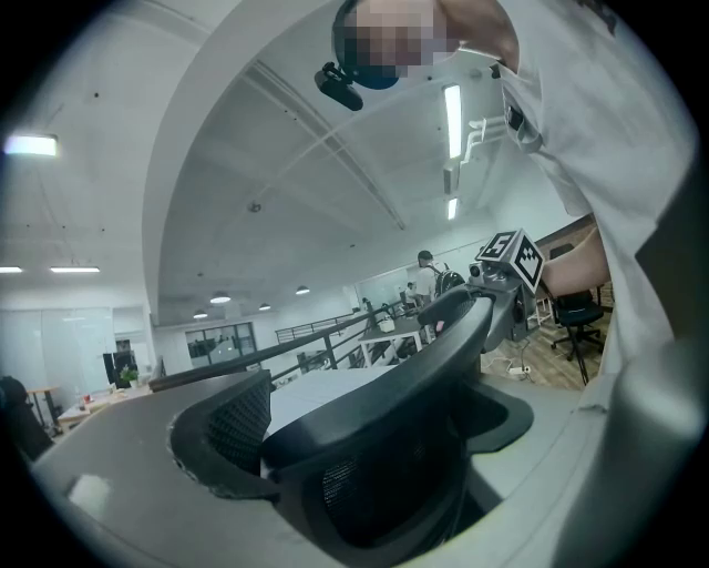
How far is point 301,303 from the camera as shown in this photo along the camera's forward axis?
20.785 ft

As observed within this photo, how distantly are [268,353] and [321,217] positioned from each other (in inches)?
127.67

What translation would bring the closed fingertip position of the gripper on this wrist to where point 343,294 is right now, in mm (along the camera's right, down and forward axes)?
(-487, 290, 5744)

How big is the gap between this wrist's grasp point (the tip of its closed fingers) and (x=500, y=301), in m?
0.191

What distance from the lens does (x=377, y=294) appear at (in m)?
5.603

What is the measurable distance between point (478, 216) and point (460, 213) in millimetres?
588

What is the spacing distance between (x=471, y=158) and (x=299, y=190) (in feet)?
9.412

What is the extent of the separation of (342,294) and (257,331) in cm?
375.5

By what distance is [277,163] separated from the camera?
203.7cm

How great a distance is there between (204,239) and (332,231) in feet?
10.439

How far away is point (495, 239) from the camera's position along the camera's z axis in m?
0.235

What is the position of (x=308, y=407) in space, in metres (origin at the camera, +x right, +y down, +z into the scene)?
(-0.231, 0.578, 0.667)

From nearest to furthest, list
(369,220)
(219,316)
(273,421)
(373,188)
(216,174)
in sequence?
(273,421) < (216,174) < (373,188) < (369,220) < (219,316)

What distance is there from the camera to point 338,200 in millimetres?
3311

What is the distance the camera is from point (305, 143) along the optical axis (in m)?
1.849

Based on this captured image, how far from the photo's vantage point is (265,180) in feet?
7.253

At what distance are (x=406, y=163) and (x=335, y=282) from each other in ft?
14.260

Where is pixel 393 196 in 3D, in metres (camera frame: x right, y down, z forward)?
(0.839, -2.040, 3.574)

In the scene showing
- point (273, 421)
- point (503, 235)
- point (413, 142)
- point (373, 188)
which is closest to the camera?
point (503, 235)

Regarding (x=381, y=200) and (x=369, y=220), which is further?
(x=369, y=220)

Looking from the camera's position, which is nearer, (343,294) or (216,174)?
(216,174)

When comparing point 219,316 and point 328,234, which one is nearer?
point 328,234

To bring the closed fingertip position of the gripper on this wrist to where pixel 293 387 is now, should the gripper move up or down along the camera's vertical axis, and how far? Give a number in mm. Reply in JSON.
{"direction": "down", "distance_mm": 638}

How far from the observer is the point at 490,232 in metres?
4.270

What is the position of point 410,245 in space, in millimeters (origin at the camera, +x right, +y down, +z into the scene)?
(1749, -1297, 5326)

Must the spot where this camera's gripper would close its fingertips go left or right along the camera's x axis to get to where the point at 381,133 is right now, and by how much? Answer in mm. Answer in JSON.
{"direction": "right", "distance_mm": 335}

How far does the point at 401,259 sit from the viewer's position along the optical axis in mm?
5391
